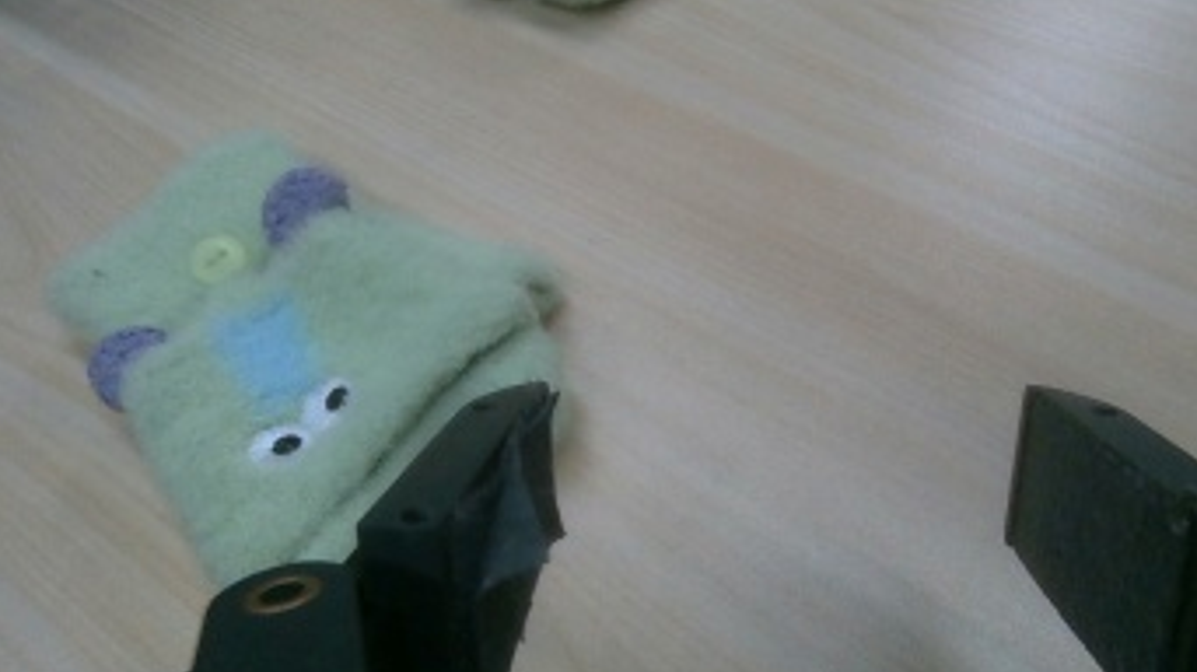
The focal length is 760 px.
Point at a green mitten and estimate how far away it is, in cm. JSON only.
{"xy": [299, 323], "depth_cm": 14.6}
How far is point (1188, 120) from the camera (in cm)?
18.5
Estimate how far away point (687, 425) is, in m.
0.152
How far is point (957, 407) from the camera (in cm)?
15.0
